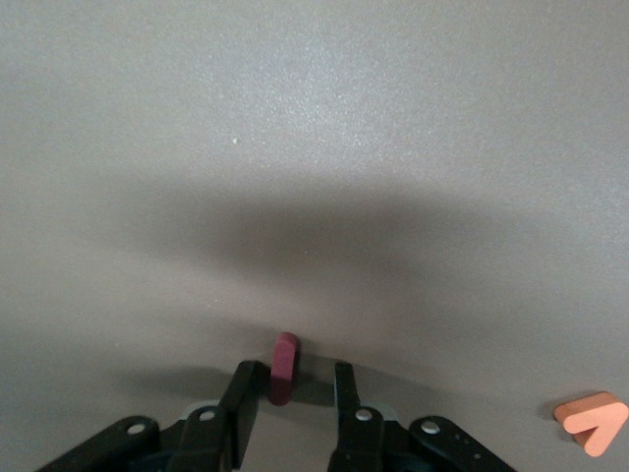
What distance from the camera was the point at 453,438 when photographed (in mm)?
104

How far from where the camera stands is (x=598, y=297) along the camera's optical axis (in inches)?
5.83

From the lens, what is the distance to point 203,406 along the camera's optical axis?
0.12m

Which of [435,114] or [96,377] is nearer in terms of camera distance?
[435,114]

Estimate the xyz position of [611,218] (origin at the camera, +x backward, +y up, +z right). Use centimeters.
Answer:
(-14.2, 0.8, 11.1)

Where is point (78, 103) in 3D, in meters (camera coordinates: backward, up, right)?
(-0.138, 0.050, -0.088)

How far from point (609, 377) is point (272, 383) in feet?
0.45

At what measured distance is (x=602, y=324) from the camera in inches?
5.92

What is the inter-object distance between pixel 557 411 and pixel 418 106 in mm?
136

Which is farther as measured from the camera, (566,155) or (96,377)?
(96,377)

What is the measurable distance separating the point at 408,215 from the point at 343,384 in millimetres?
67

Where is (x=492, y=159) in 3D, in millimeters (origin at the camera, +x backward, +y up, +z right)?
(-139, 29, 64)

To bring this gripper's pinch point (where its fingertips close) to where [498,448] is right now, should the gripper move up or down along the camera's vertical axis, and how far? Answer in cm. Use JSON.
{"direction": "down", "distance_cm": 2.7}

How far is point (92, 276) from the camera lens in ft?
0.50

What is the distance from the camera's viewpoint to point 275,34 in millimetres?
132

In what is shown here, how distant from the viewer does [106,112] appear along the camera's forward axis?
5.46 inches

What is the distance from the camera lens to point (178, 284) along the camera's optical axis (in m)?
0.15

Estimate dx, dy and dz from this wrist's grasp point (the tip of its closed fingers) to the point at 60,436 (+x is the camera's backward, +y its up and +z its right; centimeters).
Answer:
(-0.1, -2.3, -10.2)

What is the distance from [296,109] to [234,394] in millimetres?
104

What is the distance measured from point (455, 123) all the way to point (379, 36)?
0.04 metres

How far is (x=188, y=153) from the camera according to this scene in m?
0.14

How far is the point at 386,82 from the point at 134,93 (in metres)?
0.09

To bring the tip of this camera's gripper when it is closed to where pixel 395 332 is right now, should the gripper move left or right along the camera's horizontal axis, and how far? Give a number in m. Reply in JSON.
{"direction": "right", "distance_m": 0.042}

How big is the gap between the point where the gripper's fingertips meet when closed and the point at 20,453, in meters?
0.12
